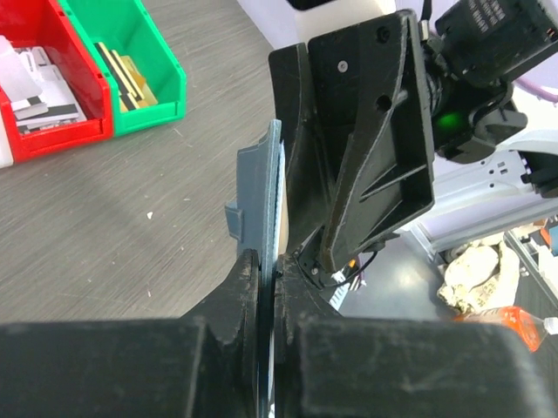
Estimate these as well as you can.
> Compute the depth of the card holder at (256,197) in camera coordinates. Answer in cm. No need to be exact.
I'd estimate 14 cm.
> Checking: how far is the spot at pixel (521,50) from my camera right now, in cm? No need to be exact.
Somewhere near 22 cm.
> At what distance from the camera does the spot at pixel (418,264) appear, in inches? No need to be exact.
35 in from the camera.
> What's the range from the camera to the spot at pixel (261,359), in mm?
The depth is 105 mm.
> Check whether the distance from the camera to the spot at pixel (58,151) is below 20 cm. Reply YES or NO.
NO
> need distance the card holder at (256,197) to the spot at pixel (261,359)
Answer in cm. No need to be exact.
About 6 cm.
